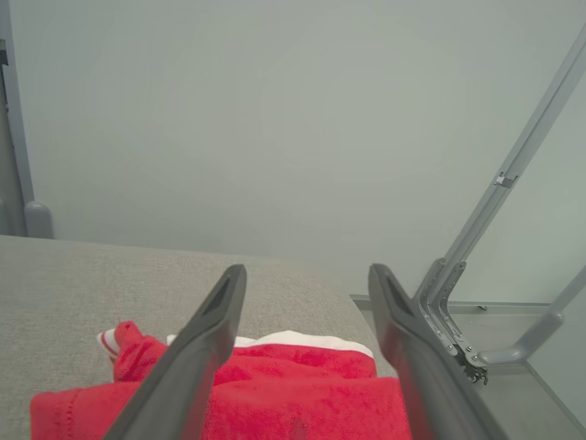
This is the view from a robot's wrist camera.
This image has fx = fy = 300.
Which is nearest the camera out of the spot at pixel 66,228 and the spot at pixel 504,227?
=> the spot at pixel 66,228
What's the distance between the spot at pixel 45,67 and the spot at pixel 504,227?
=> 102.1 centimetres
distance the spot at pixel 171,159 and the spot at pixel 146,184
=> 7.0 centimetres
camera to the spot at pixel 45,67 distance pls
=> 47.7 centimetres
